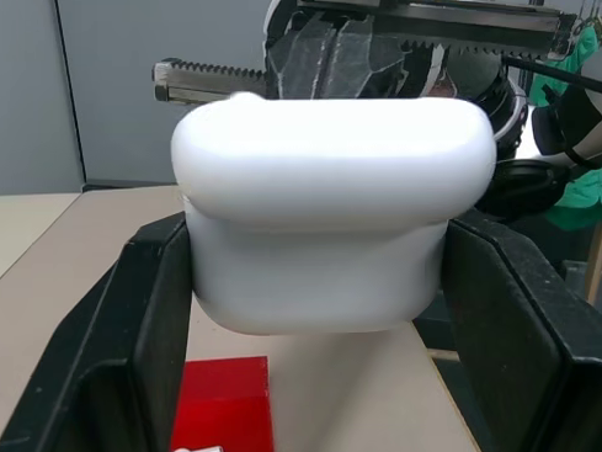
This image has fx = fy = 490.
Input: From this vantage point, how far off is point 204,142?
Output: 2.8 inches
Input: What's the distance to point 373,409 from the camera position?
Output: 11.1 inches
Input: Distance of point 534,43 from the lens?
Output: 5.2 inches
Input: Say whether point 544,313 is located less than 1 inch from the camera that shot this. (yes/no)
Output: no
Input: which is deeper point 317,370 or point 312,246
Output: point 317,370
